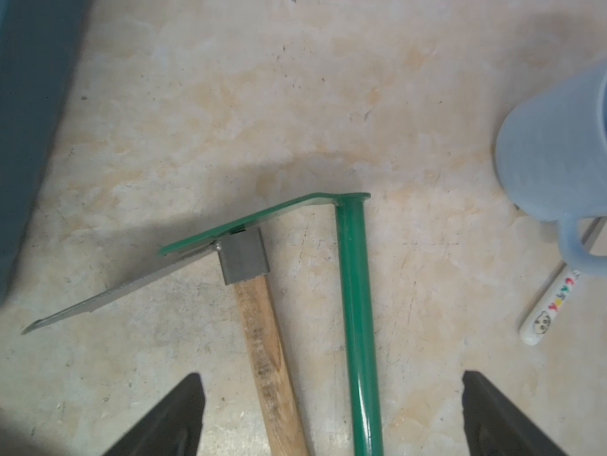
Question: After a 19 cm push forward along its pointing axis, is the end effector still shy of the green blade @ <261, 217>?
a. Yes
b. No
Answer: b

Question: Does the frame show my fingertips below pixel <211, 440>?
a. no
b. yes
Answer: a

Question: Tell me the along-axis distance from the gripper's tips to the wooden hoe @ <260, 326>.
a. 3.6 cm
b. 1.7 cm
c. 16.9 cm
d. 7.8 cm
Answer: d

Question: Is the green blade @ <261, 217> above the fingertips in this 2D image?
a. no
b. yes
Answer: b

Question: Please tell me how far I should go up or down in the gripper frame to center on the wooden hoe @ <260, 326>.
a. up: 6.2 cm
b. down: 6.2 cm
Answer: b

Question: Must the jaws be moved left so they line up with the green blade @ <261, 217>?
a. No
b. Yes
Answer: b

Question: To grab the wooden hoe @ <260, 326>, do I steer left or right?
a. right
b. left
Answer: b

